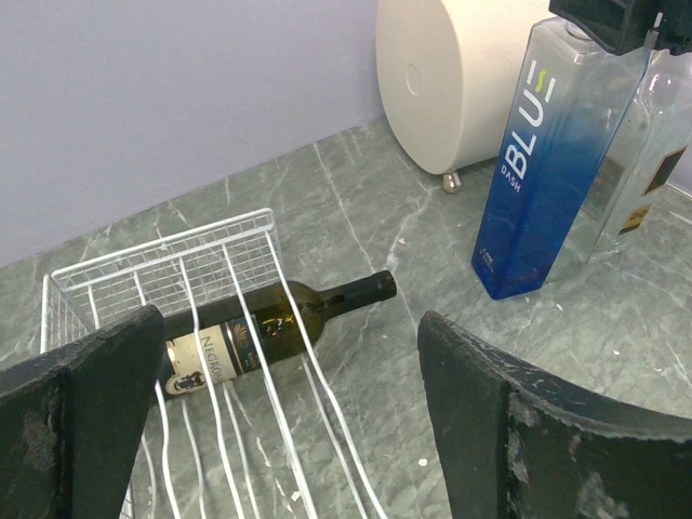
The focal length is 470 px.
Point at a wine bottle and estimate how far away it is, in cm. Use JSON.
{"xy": [228, 346], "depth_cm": 41.5}
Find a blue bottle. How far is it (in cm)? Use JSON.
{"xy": [579, 81], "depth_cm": 32.1}
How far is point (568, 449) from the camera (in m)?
0.064
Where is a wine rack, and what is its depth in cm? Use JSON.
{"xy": [159, 283], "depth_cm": 57.2}
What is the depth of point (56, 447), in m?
0.086
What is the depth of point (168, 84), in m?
0.586
